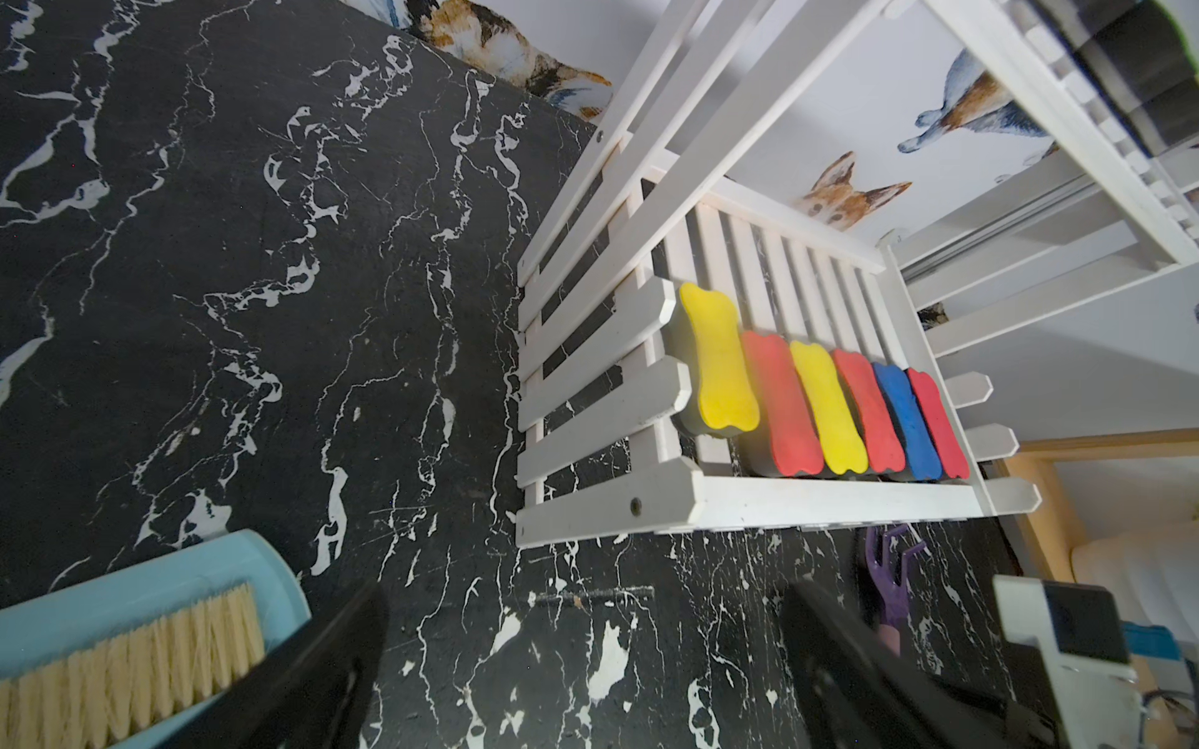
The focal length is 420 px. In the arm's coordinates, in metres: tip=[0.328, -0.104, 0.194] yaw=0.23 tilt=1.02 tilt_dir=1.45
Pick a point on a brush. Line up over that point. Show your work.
Brush: pixel (97, 695)
Going straight down, the gripper lands at: (431, 594)
Gap right in the picture ≈ -0.125 m
Gap up in the picture ≈ -0.033 m
Picture right, in the arm's axes = (cos(yaw), sin(yaw)) = (cos(0.23), sin(0.23)) = (0.974, 0.228)
Picture up, in the arm's axes = (-sin(yaw), cos(yaw)) = (-0.228, 0.974)
Move = gap right × picture right + gap up × picture up = -0.125 × (0.974, 0.228) + (-0.033) × (-0.228, 0.974) = (-0.114, -0.061) m
New position = tip + move = (0.328, -0.104) + (-0.114, -0.061) = (0.214, -0.165) m
Distance to move = √((-0.114)² + (-0.061)²) = 0.129 m
Lined up before the move (within 0.02 m)? 0.129 ≥ 0.02, so no
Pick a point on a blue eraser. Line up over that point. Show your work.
Blue eraser: pixel (893, 378)
Going straight down, the gripper lands at: (431, 594)
Gap right in the picture ≈ 0.238 m
Gap up in the picture ≈ 0.115 m
Picture right, in the arm's axes = (cos(yaw), sin(yaw)) = (cos(0.23), sin(0.23)) = (0.974, 0.228)
Picture up, in the arm's axes = (-sin(yaw), cos(yaw)) = (-0.228, 0.974)
Move = gap right × picture right + gap up × picture up = 0.238 × (0.974, 0.228) + 0.115 × (-0.228, 0.974) = (0.206, 0.166) m
New position = tip + move = (0.328, -0.104) + (0.206, 0.166) = (0.534, 0.062) m
Distance to move = √(0.206² + 0.166²) = 0.265 m
Lined up before the move (within 0.02 m)? 0.265 ≥ 0.02, so no
